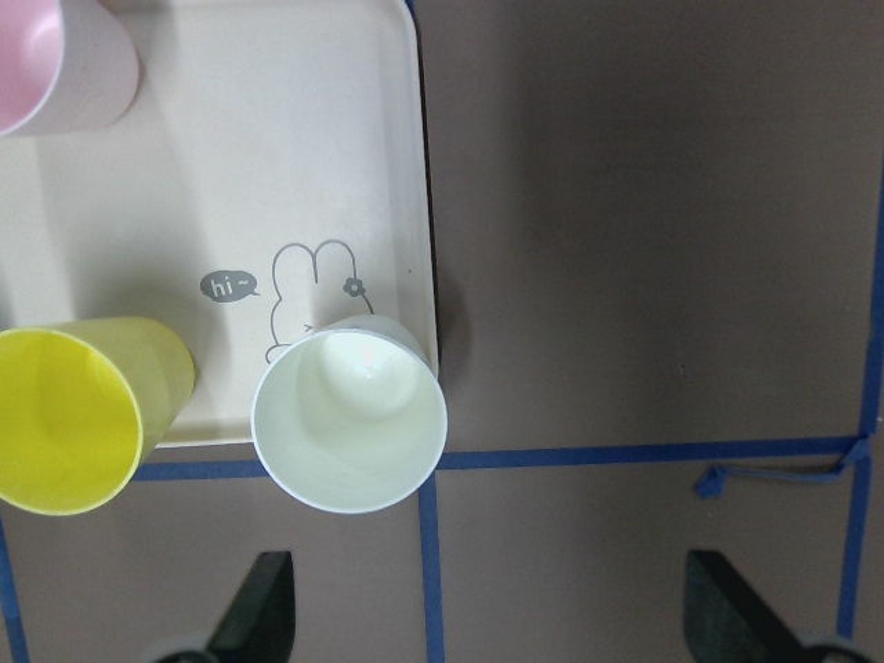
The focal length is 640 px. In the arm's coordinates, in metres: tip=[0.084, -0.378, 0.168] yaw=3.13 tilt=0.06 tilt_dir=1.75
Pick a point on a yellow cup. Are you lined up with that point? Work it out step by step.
Yellow cup: at (93, 390)
Spot straight below the gripper: (467, 383)
Error right in the image ≈ -0.178 m
Error up in the image ≈ 0.010 m
Image right, in the arm's axes = (cos(yaw), sin(yaw)) = (cos(3.13), sin(3.13)) = (-1.000, 0.012)
Image up, in the arm's axes = (-sin(yaw), cos(yaw)) = (-0.012, -1.000)
Move = error right * image right + error up * image up = -0.178 * (-1.000, 0.012) + 0.010 * (-0.012, -1.000) = (0.178, -0.012) m
New position = tip + move = (0.084, -0.378) + (0.178, -0.012) = (0.262, -0.390) m
Distance to move = sqrt(0.178^2 + (-0.012)^2) = 0.178 m
Lined up (within 0.02 m)? 0.178 >= 0.02, so no
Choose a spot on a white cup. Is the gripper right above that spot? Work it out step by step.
White cup: at (348, 408)
Spot straight below the gripper: (467, 383)
Error right in the image ≈ -0.063 m
Error up in the image ≈ -0.011 m
Image right, in the arm's axes = (cos(yaw), sin(yaw)) = (cos(3.13), sin(3.13)) = (-1.000, 0.012)
Image up, in the arm's axes = (-sin(yaw), cos(yaw)) = (-0.012, -1.000)
Move = error right * image right + error up * image up = -0.063 * (-1.000, 0.012) + (-0.011) * (-0.012, -1.000) = (0.063, 0.010) m
New position = tip + move = (0.084, -0.378) + (0.063, 0.010) = (0.147, -0.368) m
Distance to move = sqrt(0.063^2 + 0.010^2) = 0.064 m
Lined up (within 0.02 m)? 0.064 >= 0.02, so no
